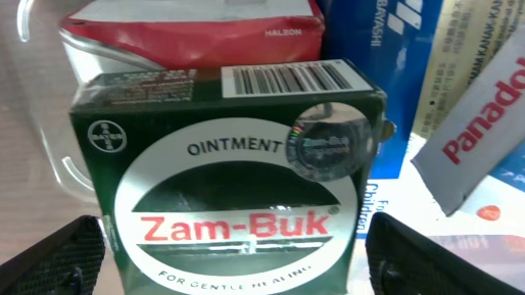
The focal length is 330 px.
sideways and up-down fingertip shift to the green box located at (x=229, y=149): right by 0.2 centimetres, then up by 3.6 centimetres
